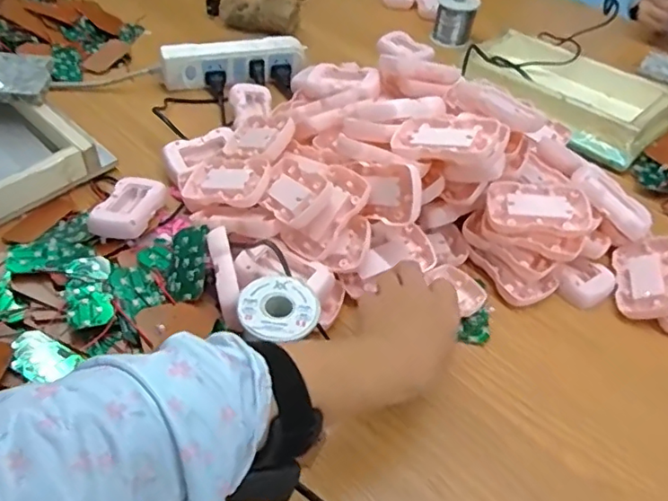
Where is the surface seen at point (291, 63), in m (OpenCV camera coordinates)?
(-0.058, -0.253, 0.747)

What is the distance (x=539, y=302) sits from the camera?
1.729 feet

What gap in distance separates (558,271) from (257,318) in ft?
0.968

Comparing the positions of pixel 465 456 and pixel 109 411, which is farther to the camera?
pixel 465 456

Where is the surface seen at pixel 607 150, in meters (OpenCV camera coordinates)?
(0.320, -0.118, 0.678)

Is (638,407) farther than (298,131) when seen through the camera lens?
No

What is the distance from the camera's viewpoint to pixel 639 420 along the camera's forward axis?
46.6cm

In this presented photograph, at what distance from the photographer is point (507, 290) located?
52.7 cm

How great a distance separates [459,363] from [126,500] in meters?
0.300

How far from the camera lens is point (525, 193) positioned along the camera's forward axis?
534 millimetres

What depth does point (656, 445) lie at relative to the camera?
0.450 meters

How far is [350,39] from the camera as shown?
89.9 cm

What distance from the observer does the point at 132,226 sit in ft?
1.654

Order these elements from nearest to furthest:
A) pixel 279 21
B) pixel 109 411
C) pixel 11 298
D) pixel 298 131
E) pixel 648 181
pixel 109 411 → pixel 11 298 → pixel 298 131 → pixel 648 181 → pixel 279 21

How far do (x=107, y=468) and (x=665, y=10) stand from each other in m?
0.991

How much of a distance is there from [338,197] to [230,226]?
0.102m

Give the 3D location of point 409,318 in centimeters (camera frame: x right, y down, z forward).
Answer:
(5.3, 4.8, 39.6)

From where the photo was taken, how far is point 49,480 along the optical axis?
8.08 inches

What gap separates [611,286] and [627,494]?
19.6 cm

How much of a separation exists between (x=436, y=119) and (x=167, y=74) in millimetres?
380

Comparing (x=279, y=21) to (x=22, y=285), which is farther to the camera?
(x=279, y=21)

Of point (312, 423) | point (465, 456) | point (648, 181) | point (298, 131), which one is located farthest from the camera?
point (648, 181)

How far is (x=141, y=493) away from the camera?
0.242 metres
